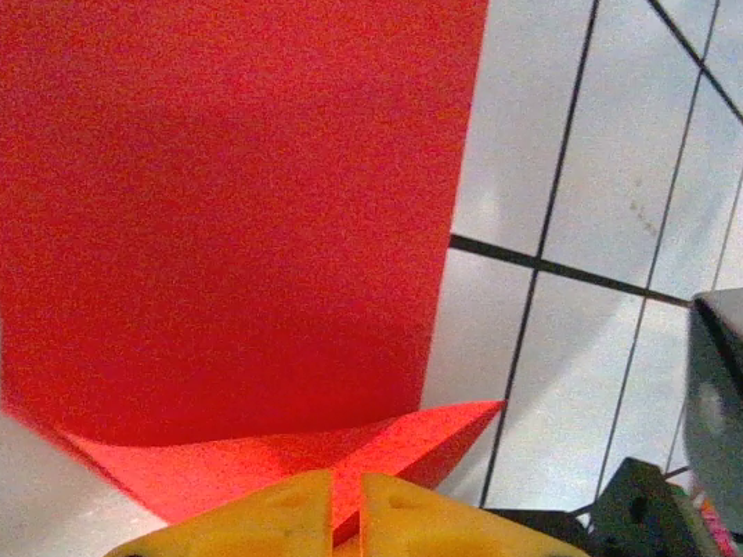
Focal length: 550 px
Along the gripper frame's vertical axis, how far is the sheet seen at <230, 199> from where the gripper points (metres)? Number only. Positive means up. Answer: 0.044
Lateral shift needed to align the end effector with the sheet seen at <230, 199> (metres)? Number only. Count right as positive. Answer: -0.021
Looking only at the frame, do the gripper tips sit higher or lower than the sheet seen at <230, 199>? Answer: lower
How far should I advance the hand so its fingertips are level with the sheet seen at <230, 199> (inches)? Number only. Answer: 1.1
